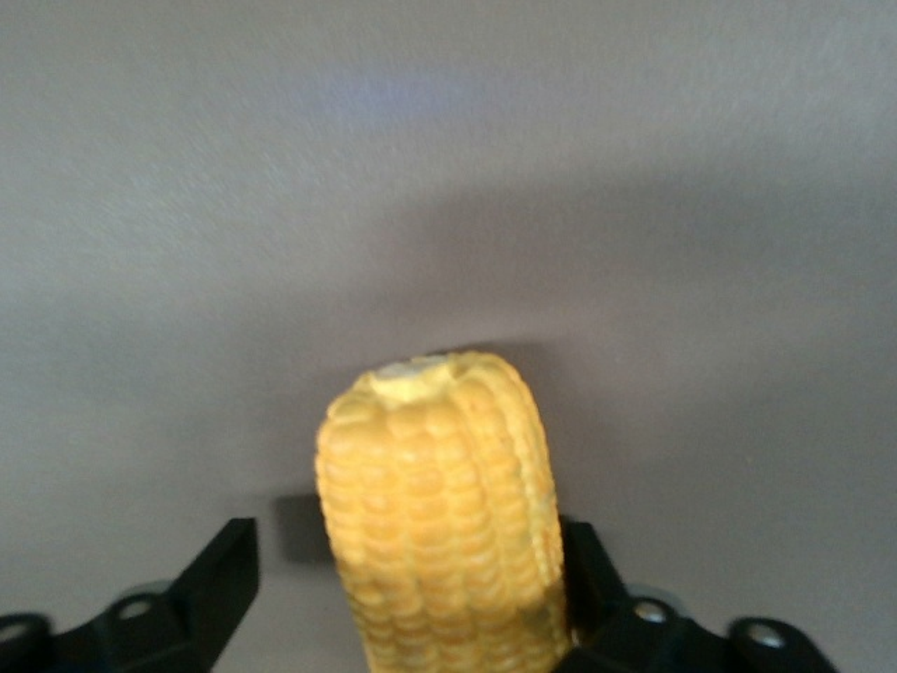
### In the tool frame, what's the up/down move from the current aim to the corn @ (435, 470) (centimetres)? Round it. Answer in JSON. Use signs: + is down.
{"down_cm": -4}

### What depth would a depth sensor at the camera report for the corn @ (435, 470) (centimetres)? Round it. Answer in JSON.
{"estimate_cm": 11}

